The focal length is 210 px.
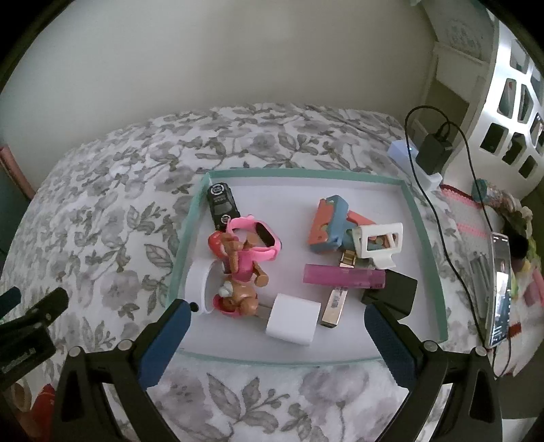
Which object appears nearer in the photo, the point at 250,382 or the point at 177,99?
the point at 250,382

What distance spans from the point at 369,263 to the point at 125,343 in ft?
0.72

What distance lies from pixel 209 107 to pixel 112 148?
11.61 inches

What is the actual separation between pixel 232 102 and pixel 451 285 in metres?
0.61

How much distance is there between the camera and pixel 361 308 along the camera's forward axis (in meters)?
0.20

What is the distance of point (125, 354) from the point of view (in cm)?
5.5

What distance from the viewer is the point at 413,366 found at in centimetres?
5.5

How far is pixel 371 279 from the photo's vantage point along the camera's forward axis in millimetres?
177

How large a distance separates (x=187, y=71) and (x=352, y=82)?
1.416 ft

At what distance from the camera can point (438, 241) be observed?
0.778 feet

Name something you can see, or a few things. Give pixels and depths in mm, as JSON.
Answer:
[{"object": "white clip", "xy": [377, 243], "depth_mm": 216}]

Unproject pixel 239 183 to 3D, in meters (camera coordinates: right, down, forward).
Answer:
(-0.051, -0.078, 0.284)

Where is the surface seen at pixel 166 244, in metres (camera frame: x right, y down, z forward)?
(-0.142, 0.007, 0.246)

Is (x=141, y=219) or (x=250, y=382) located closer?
(x=250, y=382)

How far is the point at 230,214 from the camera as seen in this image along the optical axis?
9.47 inches

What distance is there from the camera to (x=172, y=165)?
32.5 cm

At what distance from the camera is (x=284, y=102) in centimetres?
46.3

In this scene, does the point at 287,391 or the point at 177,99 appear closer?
the point at 287,391
